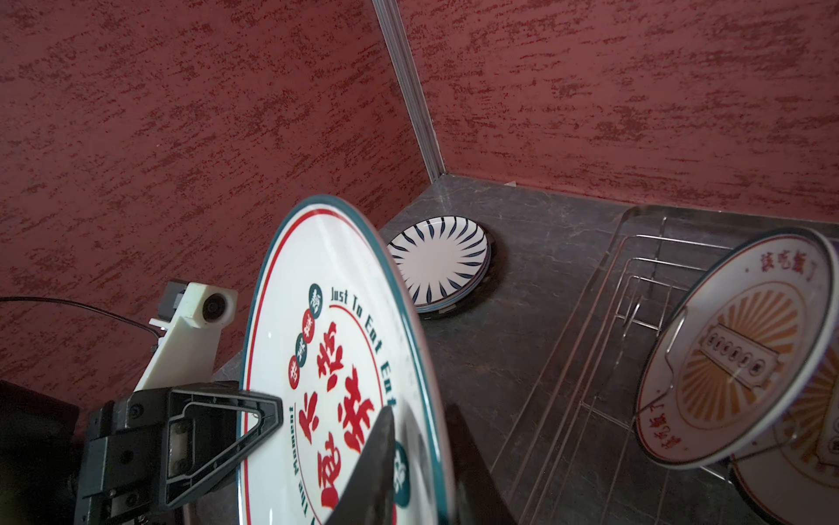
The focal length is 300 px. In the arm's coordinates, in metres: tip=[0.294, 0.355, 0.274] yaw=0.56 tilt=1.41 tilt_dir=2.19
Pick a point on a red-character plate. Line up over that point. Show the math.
Red-character plate: pixel (336, 351)
Going straight down, the gripper lands at: (411, 423)
Error right in the image ≈ -0.041 m
Error up in the image ≈ 0.042 m
Image right, in the arm's axes = (cos(yaw), sin(yaw)) = (cos(0.56), sin(0.56)) = (0.847, 0.531)
Image up, in the arm's axes = (-sin(yaw), cos(yaw)) = (-0.531, 0.847)
Move = error right × image right + error up × image up = -0.041 × (0.847, 0.531) + 0.042 × (-0.531, 0.847) = (-0.057, 0.014) m
Target = tip + move = (0.294, 0.355) + (-0.057, 0.014) = (0.237, 0.369) m
Distance to move = √((-0.057)² + 0.014²) = 0.059 m
Lined up to begin with (within 0.02 m)? 0.059 ≥ 0.02, so no
